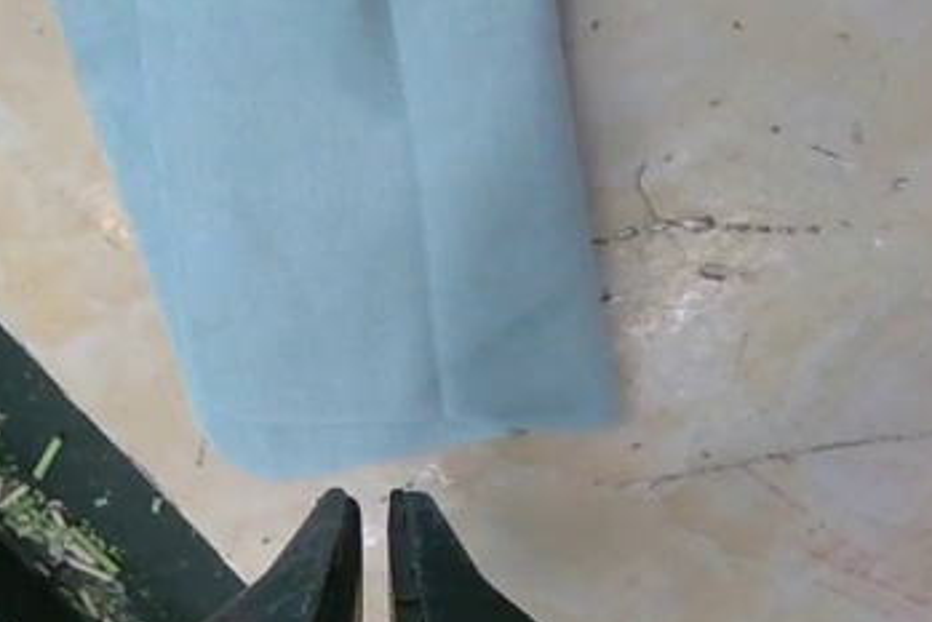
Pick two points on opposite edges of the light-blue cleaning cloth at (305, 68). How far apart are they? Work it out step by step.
Actual size ≈ 7.0 cm
Opposite edges: (89, 104), (558, 27)
Apparent size = √((558 - 89)² + (104 - 27)²) = 475 px
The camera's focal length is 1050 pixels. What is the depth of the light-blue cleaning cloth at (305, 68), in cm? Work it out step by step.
Distance from the camera = focal length · actual size / apparent size = 1050 · 7.0 / 475 = 15.5 cm
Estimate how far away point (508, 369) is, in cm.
16.3
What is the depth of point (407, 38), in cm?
14.7
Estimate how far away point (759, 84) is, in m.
0.14
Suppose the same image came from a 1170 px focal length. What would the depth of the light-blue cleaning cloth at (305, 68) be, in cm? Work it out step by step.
Distance from the camera = focal length · actual size / apparent size = 1170 · 7.0 / 475 = 17.2 cm
